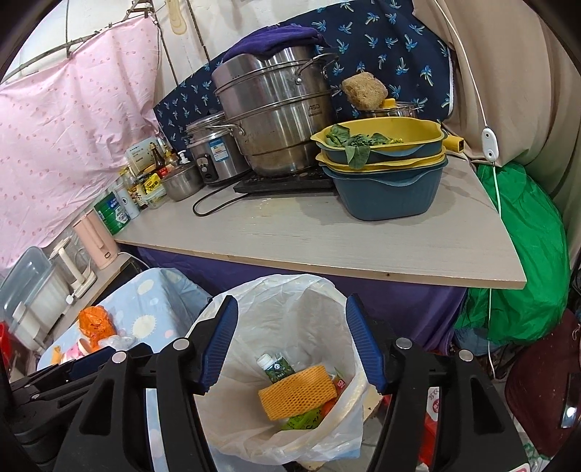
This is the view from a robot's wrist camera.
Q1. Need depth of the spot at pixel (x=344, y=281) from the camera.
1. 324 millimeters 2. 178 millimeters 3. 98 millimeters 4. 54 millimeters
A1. 1

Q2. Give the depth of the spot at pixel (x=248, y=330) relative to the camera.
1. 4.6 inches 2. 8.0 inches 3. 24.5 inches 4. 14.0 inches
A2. 4

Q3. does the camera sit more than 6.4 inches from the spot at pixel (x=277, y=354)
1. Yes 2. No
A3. 1

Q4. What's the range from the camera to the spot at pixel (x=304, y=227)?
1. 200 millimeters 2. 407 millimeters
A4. 2

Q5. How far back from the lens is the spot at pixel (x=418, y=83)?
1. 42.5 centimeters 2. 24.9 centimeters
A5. 1

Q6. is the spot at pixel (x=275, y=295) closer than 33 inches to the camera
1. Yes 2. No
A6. 1

